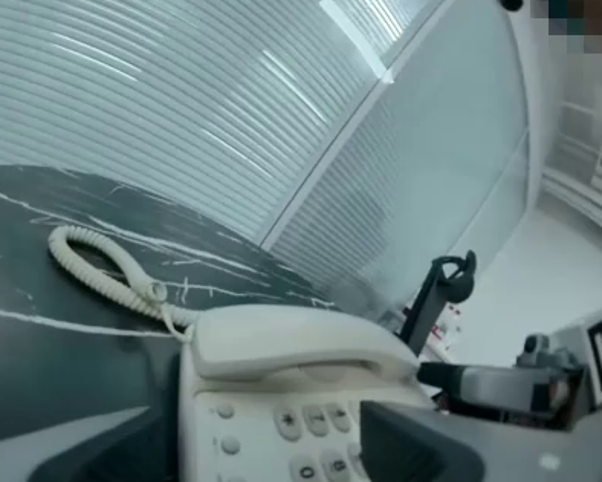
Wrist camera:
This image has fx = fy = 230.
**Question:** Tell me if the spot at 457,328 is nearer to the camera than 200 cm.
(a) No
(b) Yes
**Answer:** (b)

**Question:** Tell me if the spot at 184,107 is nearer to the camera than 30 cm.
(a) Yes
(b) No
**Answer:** (b)

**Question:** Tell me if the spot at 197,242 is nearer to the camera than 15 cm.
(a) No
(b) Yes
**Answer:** (a)

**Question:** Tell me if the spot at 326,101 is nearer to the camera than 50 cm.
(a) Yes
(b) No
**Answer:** (b)

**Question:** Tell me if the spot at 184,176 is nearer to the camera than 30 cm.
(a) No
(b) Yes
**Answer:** (a)

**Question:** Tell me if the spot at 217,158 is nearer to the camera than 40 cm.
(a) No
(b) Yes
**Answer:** (a)

